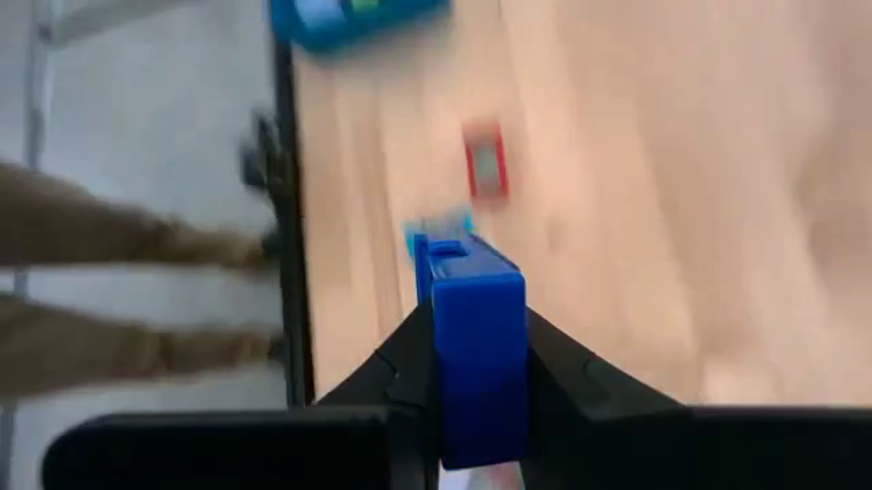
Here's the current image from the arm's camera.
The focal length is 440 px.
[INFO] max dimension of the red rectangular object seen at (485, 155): 2.7 inches
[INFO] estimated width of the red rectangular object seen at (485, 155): 1.4 inches
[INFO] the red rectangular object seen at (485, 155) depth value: 16.9 inches
